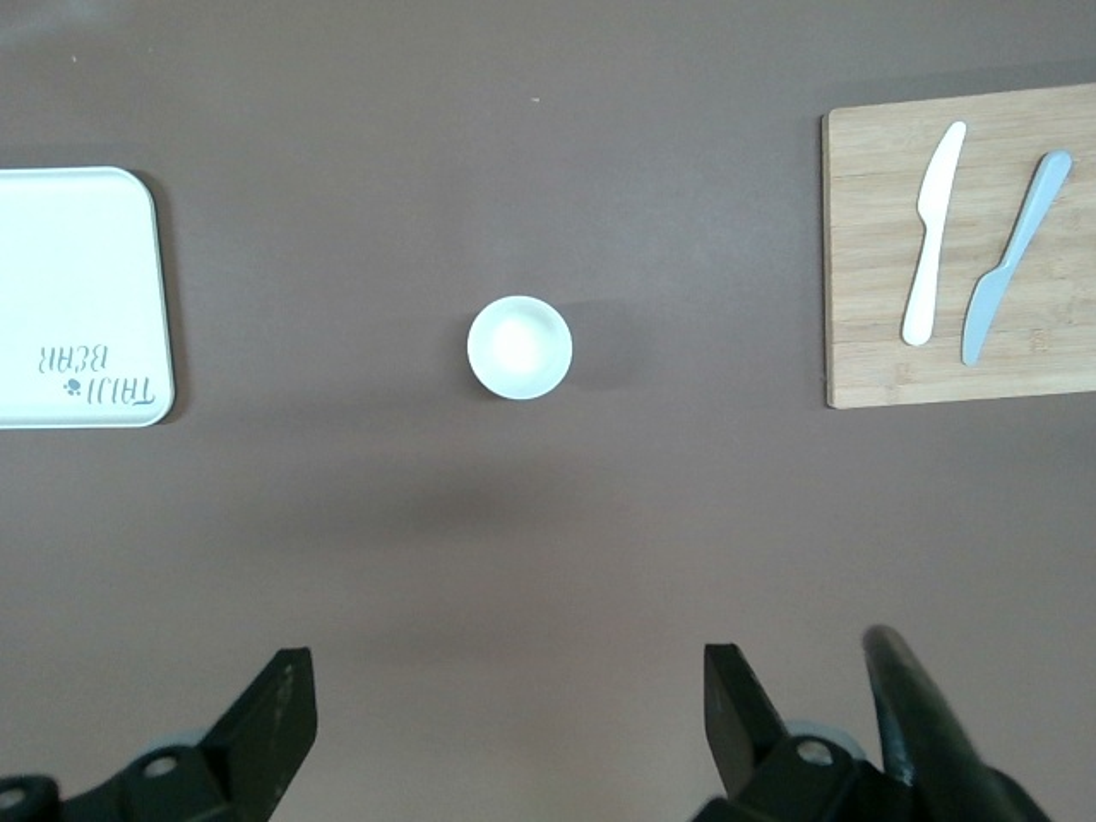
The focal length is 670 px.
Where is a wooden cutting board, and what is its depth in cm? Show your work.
Pixel: (877, 146)
Opposite edges: (958, 98), (963, 398)
Apparent span = sqrt((963 - 958)^2 + (398 - 98)^2) = 300 px
Physical span ≈ 23.6 cm
Distance = focal length * physical span / apparent span = 670 * 23.6 / 300 = 52.7 cm
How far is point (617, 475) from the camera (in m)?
0.583
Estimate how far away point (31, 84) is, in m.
0.548
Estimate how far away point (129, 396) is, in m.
0.585
